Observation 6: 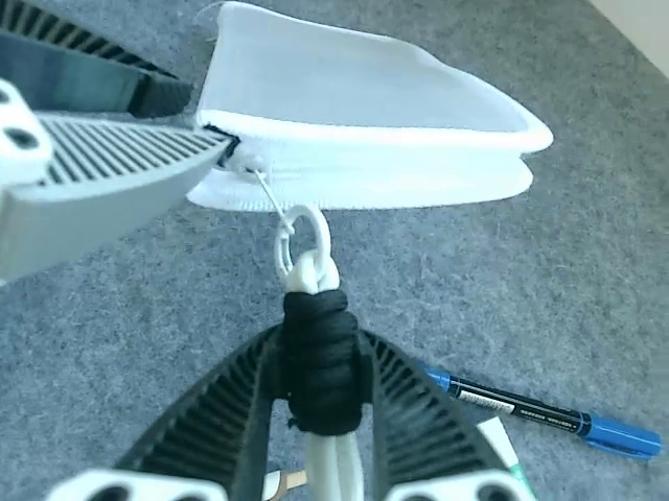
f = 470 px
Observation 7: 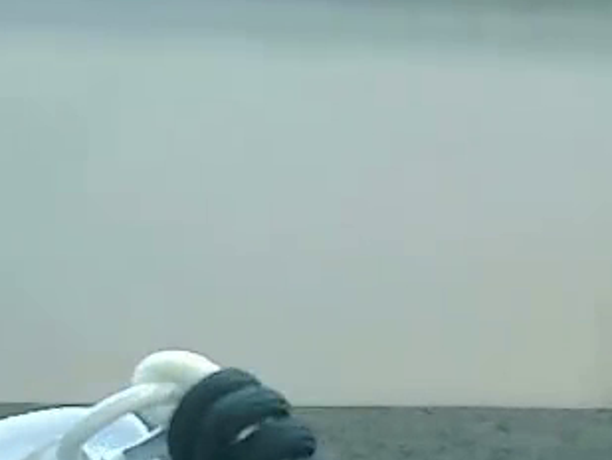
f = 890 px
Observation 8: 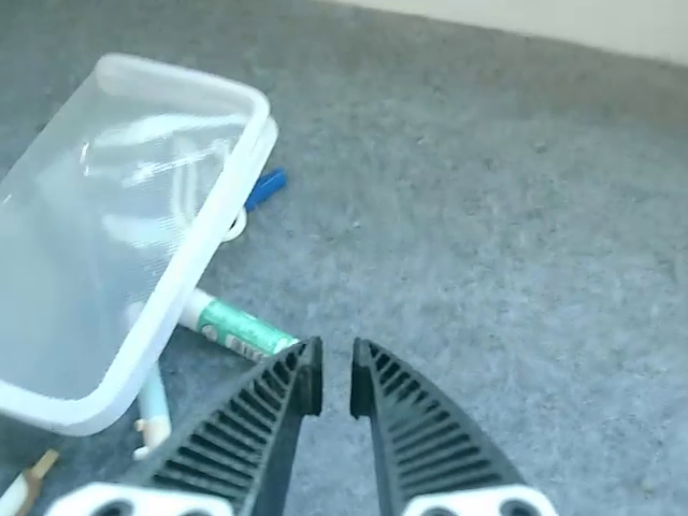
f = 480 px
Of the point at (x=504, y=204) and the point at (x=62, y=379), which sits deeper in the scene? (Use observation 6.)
point at (x=504, y=204)
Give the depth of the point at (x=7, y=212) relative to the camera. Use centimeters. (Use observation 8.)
28.2
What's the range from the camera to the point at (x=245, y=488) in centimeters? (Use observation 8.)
8.0
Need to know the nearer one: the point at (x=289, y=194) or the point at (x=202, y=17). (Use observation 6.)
point at (x=289, y=194)
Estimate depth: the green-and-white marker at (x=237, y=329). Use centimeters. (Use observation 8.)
24.1
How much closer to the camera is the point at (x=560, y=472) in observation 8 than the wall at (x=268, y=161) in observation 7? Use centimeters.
25.8
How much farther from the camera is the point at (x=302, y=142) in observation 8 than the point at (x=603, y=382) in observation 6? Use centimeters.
7.1
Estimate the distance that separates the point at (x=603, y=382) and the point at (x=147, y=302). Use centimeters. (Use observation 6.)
24.7
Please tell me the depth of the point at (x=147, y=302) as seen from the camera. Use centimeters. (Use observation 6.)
23.3
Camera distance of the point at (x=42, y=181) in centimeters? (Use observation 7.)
48.8
